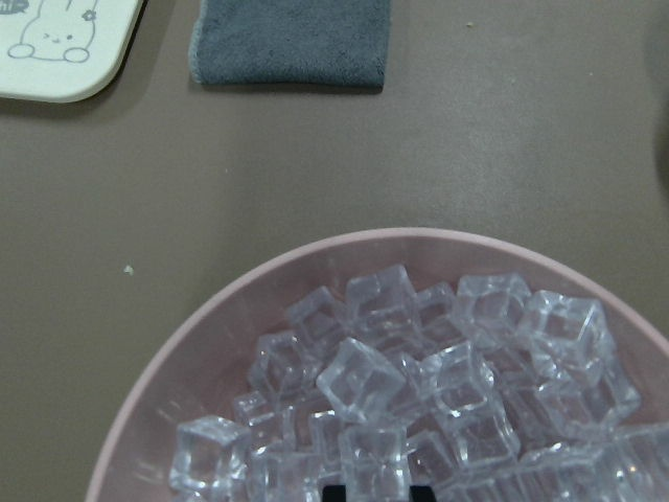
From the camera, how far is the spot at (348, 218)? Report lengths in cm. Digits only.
27.7
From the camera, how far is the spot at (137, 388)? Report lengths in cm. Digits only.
15.5
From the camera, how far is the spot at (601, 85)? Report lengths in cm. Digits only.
29.0
